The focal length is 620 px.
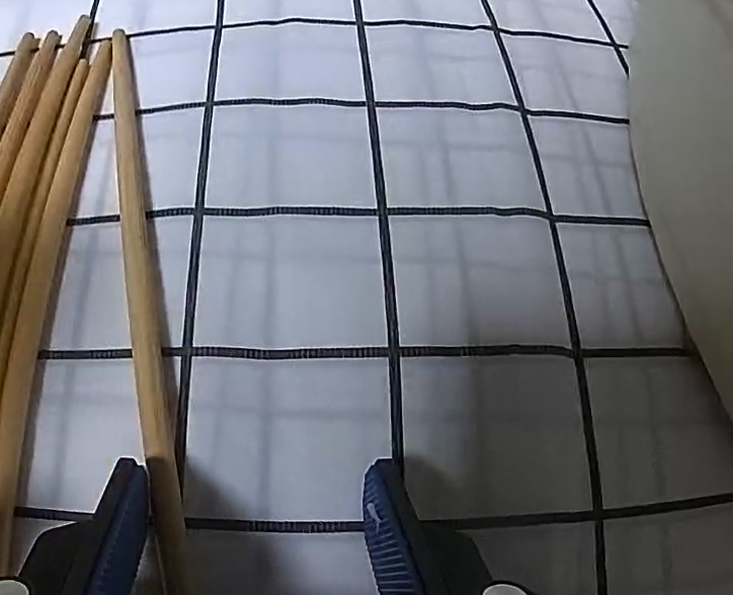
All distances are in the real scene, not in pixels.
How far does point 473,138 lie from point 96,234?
0.108 meters

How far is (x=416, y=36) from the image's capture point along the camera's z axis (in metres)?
0.195

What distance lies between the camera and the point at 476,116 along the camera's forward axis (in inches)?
7.07

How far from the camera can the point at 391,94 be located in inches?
7.14

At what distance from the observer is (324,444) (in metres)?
0.132

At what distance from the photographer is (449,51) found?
0.193m

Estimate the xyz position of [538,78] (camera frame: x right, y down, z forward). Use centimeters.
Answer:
(5.8, -7.1, 19.1)

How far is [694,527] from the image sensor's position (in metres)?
0.130

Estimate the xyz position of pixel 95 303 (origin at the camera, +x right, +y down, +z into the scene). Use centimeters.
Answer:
(-6.6, 0.1, 14.3)

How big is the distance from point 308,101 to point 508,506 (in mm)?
123

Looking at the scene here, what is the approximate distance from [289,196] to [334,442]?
0.066 m

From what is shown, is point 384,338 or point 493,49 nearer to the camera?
point 384,338

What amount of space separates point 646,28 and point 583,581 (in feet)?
0.451

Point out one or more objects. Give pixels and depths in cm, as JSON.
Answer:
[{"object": "checked cloth", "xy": [352, 102], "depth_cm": 17.8}, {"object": "single chopstick", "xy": [150, 335], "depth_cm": 13.8}]

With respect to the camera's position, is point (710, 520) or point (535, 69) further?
point (535, 69)

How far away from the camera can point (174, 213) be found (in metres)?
0.156

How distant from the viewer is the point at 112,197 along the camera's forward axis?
15.7 centimetres

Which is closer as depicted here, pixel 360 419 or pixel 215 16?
pixel 360 419
